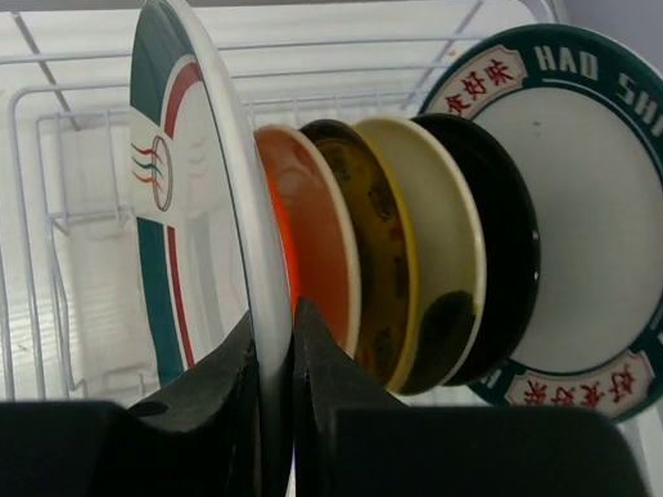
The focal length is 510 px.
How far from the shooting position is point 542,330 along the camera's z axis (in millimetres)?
269

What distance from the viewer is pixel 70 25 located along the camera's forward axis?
0.32m

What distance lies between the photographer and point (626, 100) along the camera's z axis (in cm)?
21.3

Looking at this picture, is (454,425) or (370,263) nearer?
(454,425)

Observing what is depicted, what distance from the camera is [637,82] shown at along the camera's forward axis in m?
0.20

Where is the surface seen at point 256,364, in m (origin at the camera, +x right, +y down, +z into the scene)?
(-0.015, 0.024, 0.103)

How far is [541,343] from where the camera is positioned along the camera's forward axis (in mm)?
271

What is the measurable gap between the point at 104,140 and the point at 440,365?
0.814ft

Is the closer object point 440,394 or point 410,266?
point 410,266

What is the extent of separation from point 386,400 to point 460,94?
25.1cm

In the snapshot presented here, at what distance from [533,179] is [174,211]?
0.18 m

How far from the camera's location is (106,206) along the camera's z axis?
1.041 ft

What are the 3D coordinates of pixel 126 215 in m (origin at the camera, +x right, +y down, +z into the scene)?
(-0.132, -0.021, 0.320)

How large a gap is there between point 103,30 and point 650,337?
0.36 metres

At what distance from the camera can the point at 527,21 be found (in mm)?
421

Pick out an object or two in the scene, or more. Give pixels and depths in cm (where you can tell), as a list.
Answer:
- green-rimmed plate (188,191)
- orange plate (320,243): 22.2 cm

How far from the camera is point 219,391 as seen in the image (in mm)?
80

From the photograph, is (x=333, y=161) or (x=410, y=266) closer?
(x=410, y=266)
